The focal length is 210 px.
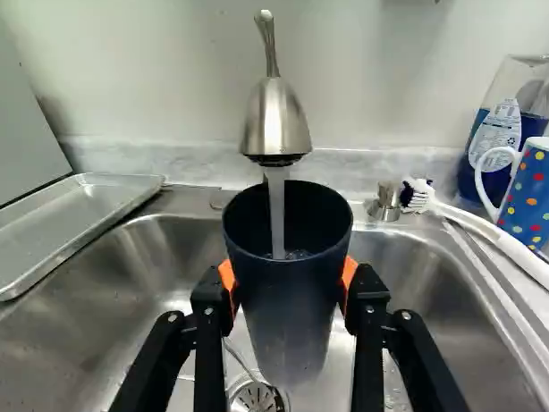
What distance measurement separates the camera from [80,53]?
42.6 centimetres

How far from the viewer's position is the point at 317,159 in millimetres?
417

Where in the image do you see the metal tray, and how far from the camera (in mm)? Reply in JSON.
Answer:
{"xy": [69, 218], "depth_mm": 386}

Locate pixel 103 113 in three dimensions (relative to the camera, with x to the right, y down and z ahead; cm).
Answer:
(-36.6, -19.7, 48.1)

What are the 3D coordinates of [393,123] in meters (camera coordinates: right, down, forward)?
(0.220, -0.151, 0.384)

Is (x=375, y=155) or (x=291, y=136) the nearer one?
(x=291, y=136)

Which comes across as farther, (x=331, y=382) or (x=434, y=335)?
(x=331, y=382)

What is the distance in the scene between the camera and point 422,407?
80mm

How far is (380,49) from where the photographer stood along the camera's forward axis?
0.338m

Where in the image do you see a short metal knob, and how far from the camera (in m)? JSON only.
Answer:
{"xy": [385, 205], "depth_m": 0.335}

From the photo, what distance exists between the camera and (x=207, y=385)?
83mm

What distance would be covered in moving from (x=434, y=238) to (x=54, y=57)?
0.765 metres

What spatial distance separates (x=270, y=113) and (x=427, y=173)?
382mm

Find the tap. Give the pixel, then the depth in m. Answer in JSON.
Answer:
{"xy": [276, 121], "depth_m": 0.138}

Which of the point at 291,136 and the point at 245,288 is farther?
the point at 291,136

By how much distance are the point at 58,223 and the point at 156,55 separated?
0.340 m

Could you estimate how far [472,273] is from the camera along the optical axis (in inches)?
9.26

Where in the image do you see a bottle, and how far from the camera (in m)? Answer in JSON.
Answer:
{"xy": [495, 142], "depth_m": 0.284}

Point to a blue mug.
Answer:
(535, 194)

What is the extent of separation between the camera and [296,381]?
0.519 ft

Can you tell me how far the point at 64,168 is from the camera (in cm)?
48.0

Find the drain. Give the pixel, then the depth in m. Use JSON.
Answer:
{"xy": [255, 404], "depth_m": 0.306}

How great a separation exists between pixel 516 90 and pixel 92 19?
2.303 feet
